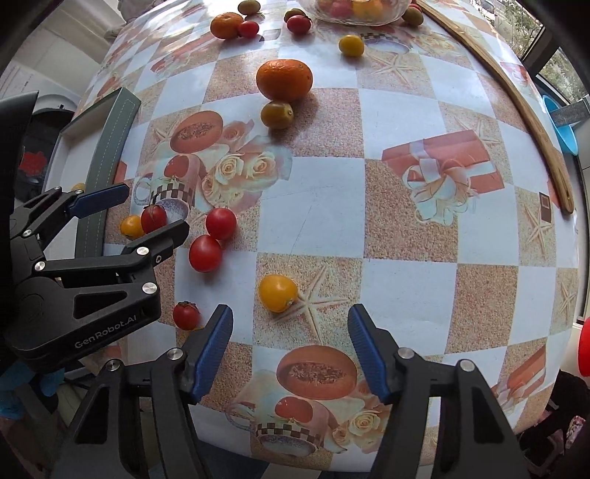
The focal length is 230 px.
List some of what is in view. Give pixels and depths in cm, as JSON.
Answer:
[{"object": "small red tomato", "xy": [185, 314], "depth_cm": 13.5}, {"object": "yellow tomato", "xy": [277, 292], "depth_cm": 12.3}]

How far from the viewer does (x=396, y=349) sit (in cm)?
7.6

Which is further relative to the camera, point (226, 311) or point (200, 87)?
point (200, 87)

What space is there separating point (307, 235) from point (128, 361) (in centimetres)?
20.8

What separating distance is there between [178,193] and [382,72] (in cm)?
19.2

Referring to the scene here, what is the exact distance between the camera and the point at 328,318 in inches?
5.23

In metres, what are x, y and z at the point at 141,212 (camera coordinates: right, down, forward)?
(-0.129, -0.035, 0.166)

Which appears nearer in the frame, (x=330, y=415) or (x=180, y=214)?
(x=330, y=415)

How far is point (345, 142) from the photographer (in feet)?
0.44

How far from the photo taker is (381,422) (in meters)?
0.12

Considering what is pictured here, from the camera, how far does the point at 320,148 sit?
137mm

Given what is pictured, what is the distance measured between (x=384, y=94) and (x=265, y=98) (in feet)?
0.30

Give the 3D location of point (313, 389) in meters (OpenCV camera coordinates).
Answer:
(0.016, 0.092, 0.131)

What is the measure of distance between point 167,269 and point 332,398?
152mm

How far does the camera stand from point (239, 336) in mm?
143

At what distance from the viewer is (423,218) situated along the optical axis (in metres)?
0.12

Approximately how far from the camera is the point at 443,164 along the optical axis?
0.12 metres

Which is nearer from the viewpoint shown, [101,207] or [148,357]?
[101,207]
